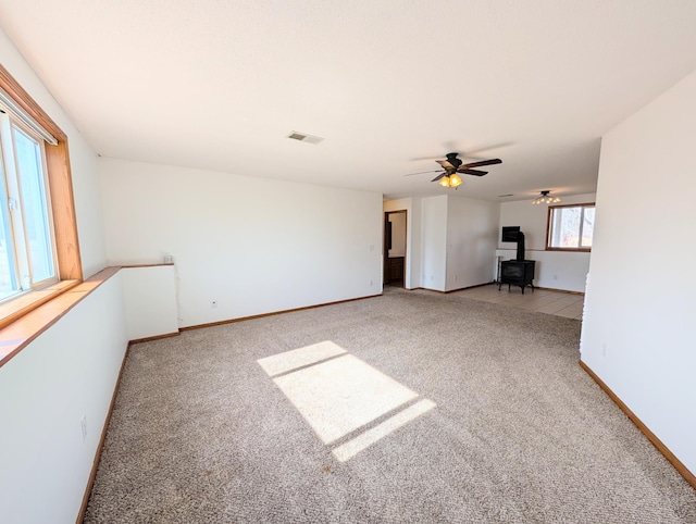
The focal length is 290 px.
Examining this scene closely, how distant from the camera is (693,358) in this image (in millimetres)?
1613

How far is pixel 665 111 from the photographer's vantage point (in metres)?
1.92

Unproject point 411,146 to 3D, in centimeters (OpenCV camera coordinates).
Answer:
(67, -121, 302)

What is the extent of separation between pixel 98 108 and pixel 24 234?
113 centimetres

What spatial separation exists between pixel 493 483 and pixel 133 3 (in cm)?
286

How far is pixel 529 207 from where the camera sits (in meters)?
7.36

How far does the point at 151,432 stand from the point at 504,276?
7.28m

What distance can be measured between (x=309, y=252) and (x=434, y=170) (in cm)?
250

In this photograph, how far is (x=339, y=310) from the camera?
521 cm

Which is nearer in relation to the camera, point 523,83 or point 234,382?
point 523,83

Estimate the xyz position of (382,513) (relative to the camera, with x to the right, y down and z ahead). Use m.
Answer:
(0.17, 1.23, 1.41)

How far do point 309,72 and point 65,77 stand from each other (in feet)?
4.84

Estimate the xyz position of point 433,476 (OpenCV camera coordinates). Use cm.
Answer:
(48, 121, 163)

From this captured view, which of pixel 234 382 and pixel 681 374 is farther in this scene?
pixel 234 382

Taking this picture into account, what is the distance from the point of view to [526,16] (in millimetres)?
1265

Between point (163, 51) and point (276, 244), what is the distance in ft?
11.1

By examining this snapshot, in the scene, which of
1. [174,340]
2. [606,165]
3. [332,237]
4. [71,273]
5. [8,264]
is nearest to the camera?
[8,264]

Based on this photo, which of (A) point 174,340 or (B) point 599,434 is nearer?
(B) point 599,434

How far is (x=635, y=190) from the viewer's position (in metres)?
2.23

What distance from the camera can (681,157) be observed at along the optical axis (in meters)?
1.76

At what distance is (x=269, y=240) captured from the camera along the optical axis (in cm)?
471

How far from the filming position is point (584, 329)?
3029 mm

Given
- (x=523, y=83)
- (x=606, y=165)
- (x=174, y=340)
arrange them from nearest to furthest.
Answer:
1. (x=523, y=83)
2. (x=606, y=165)
3. (x=174, y=340)
